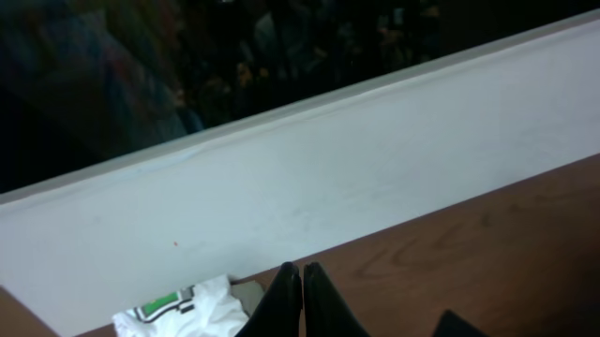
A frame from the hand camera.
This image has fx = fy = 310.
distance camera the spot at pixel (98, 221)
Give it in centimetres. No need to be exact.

60

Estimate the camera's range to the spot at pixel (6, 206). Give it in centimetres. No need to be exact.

55

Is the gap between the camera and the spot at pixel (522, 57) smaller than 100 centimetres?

yes

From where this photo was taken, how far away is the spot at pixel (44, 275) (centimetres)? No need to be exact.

62

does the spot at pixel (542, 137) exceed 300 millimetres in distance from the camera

yes

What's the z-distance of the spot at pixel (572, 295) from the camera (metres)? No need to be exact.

0.55

